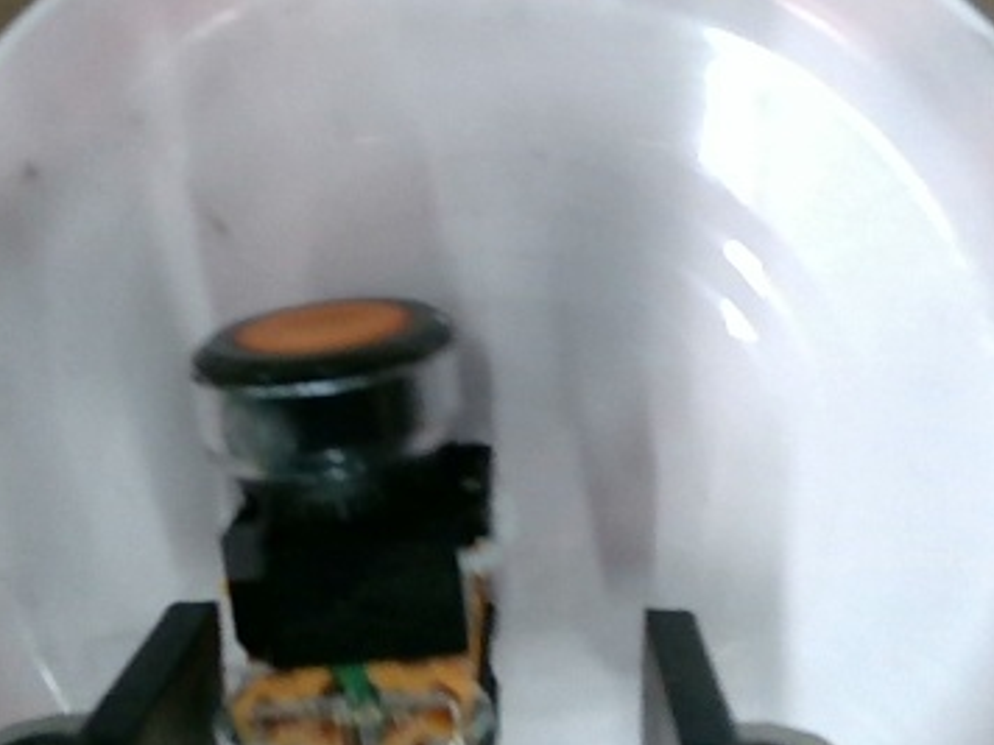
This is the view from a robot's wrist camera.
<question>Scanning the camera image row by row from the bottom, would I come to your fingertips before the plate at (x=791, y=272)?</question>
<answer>yep</answer>
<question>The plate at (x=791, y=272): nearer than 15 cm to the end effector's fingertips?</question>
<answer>yep</answer>
